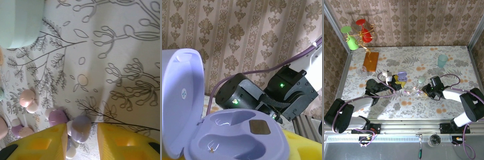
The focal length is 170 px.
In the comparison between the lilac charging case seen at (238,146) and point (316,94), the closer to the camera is the lilac charging case seen at (238,146).
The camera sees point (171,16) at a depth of 73.7cm.
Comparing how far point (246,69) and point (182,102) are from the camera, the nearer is point (182,102).
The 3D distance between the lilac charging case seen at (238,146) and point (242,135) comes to 0.5cm.
